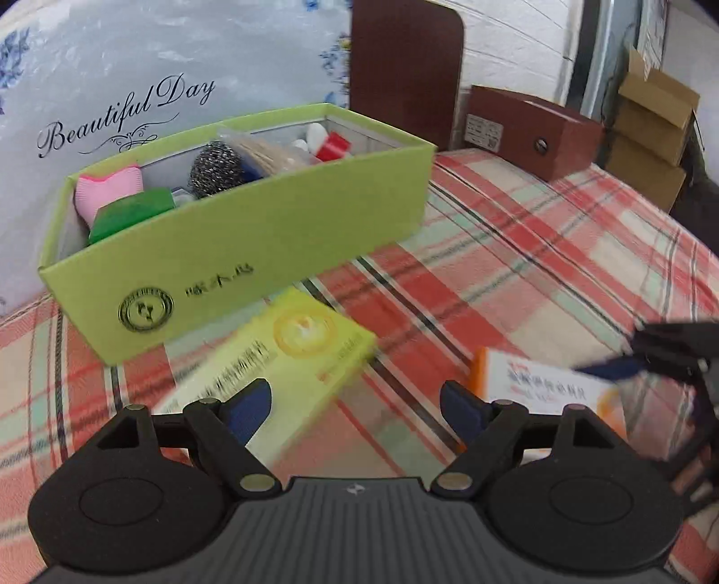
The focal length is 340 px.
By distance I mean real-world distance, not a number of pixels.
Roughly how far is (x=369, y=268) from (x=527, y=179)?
337 mm

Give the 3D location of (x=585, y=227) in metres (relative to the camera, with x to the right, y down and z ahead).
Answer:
(0.312, -0.104, 0.366)

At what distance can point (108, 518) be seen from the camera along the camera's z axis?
0.128ft

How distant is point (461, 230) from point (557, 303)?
0.391 feet

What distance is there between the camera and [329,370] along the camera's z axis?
0.573 feet

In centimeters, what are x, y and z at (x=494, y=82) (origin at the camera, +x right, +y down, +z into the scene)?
(26.7, -42.4, 49.6)

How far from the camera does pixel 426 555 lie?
0.041m

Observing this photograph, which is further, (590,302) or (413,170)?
(590,302)

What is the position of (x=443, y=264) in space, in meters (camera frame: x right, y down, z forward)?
(0.075, -0.033, 0.277)

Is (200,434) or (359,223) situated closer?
(200,434)

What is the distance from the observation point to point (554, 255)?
1.017 feet

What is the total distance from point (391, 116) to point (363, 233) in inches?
9.48

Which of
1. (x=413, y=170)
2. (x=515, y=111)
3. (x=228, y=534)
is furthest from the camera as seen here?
(x=515, y=111)

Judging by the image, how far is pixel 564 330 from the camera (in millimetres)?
236

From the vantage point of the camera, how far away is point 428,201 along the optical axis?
348mm

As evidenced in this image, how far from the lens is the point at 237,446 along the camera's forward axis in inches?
2.88

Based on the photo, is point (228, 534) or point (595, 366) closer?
point (228, 534)

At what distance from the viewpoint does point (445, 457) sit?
0.533ft

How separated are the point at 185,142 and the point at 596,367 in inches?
15.19

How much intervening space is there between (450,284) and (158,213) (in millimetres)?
218

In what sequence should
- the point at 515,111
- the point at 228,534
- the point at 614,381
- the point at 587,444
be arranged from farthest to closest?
1. the point at 515,111
2. the point at 614,381
3. the point at 587,444
4. the point at 228,534

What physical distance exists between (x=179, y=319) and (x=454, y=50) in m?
0.497

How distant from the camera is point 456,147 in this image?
533mm
